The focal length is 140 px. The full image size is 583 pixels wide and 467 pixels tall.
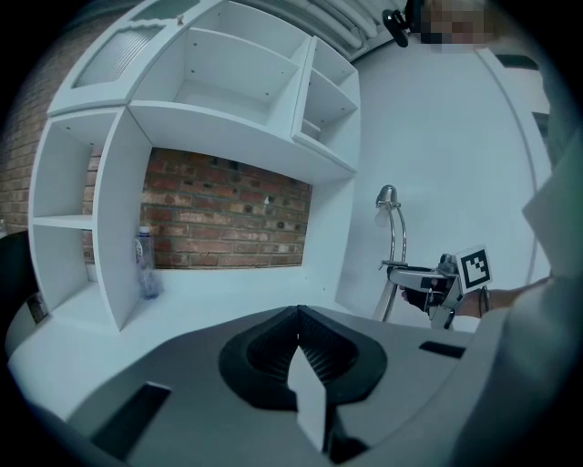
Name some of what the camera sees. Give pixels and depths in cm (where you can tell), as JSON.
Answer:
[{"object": "shelf divider", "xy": [113, 229]}, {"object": "lamp", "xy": [387, 195], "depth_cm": 30.7}]

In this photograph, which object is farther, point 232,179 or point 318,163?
point 232,179

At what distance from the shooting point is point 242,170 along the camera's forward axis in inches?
21.34

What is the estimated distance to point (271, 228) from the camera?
2.168 ft

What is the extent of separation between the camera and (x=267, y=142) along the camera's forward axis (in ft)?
1.08

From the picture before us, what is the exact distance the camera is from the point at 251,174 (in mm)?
567

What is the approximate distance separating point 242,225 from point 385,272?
0.75 metres

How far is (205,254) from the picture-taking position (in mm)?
515

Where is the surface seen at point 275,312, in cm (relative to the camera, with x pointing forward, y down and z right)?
(9.4, 5.8, -1.2)

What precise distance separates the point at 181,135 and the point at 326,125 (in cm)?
63.4

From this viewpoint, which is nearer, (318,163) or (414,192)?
(318,163)

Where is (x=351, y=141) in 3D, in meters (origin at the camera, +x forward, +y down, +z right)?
(0.468, -0.376, 0.238)

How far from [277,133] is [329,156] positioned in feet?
0.56

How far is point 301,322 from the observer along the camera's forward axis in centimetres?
9.5

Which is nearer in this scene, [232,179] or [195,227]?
[195,227]

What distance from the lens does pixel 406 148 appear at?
53.0 centimetres

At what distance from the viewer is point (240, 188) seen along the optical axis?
55.3 centimetres

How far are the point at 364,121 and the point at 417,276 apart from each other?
1053 mm
